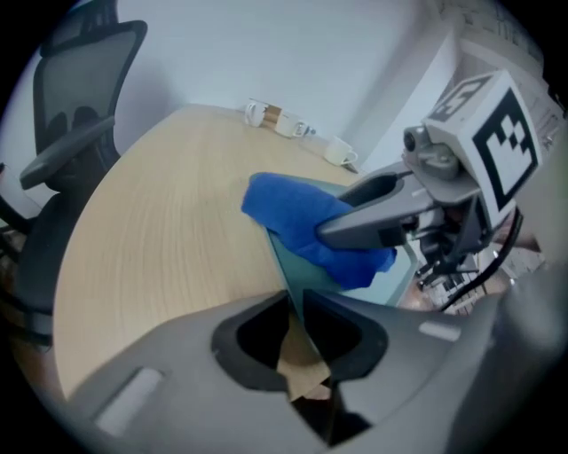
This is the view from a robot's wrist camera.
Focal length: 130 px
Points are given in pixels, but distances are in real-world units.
(1) What distance separates point (365, 267) from point (240, 287)? A rough figure will do. Don't use digits.
Solution: eleven centimetres
(2) I'm wondering how far point (368, 156) is from point (395, 154). A rough figure will do. Don't use digits.
Solution: forty-two centimetres
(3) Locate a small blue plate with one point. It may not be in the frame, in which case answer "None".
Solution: None
(4) Range to the cloth? A rough figure will do. Don't use digits. It may not be in the frame, in which case answer "None".
Solution: twelve centimetres
